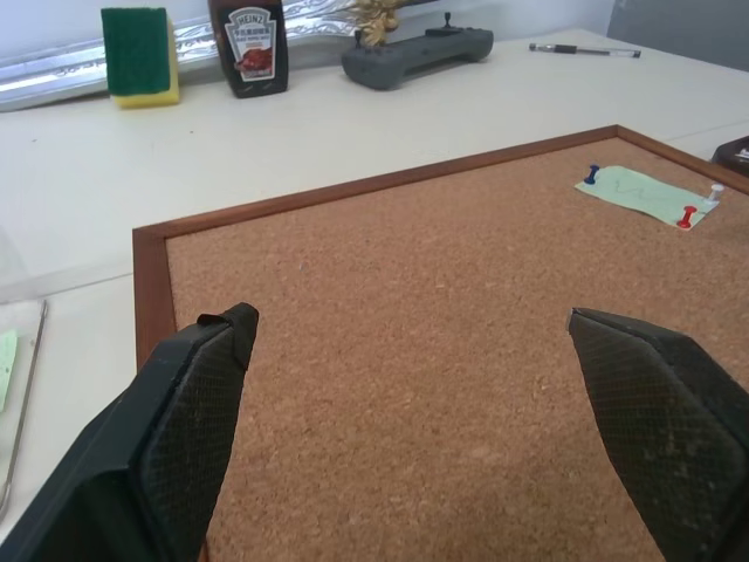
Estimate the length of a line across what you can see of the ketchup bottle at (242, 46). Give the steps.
Actual span ≈ 7.4 cm
Edges: (217, 50), (286, 41)
Span in the image = √((286 − 217)² + (50 − 41)²) = 70 px
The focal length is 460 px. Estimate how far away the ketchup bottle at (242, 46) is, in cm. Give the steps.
Distance from the camera = focal length × actual span / span in the image = 460 × 7.4 / 70 = 48.6 cm
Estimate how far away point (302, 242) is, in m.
0.273
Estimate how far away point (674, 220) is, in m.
0.279
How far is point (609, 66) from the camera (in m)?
0.589
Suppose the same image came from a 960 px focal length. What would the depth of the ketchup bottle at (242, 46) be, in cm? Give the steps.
Distance from the camera = focal length × actual span / span in the image = 960 × 7.4 / 70 = 101.5 cm
